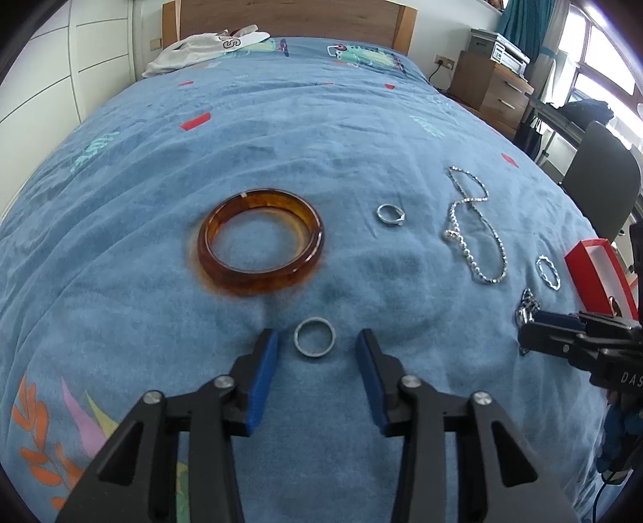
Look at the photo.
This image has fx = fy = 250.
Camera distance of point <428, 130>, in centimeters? It's about 31.0 cm away.
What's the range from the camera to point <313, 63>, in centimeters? The depth is 62.9 cm.
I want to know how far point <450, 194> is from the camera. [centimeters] Its depth is about 19.6 cm.
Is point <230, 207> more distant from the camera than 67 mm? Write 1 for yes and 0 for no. 1
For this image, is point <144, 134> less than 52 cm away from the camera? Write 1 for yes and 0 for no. 1
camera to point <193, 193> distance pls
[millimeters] 157 mm from the camera.
